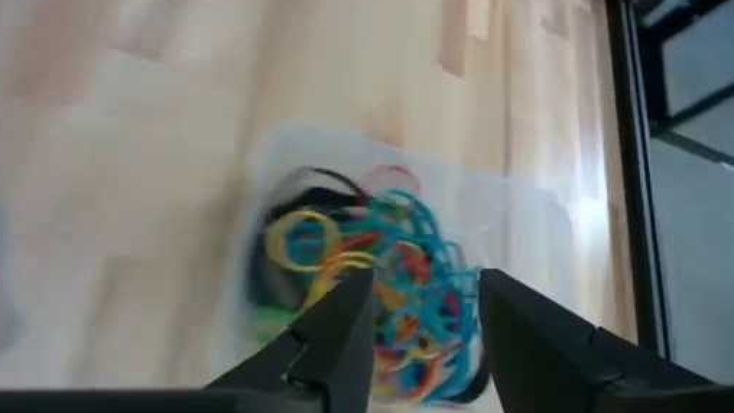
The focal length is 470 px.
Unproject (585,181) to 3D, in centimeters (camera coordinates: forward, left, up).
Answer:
(42.3, -20.2, 2.3)

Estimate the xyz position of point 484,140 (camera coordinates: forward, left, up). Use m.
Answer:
(0.393, -0.100, 0.055)

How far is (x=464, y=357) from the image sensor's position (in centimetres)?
27.6

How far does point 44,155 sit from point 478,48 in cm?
34.2

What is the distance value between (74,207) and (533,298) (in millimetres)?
265

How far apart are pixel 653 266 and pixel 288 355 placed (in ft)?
1.391

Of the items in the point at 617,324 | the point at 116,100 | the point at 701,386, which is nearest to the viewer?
the point at 701,386

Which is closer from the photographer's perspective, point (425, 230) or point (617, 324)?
point (425, 230)

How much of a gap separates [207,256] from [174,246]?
19 millimetres

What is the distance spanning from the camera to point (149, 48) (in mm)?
313

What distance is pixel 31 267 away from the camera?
0.251 metres

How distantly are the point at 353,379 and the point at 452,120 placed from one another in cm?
33.8

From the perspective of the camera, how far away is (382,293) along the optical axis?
0.855 ft

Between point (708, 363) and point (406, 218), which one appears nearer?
point (406, 218)

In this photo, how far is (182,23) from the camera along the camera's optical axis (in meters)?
0.327

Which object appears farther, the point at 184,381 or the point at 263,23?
the point at 263,23

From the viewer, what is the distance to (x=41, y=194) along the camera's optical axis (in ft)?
0.866

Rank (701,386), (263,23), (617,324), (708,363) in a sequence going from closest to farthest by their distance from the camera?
(701,386) → (263,23) → (617,324) → (708,363)

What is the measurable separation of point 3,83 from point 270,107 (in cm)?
14.9

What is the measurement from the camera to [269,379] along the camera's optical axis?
0.060m

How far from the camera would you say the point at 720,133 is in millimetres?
1994

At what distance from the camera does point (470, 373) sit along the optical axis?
0.301m

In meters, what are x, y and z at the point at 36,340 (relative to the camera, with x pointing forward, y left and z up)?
(0.242, 0.166, -0.067)
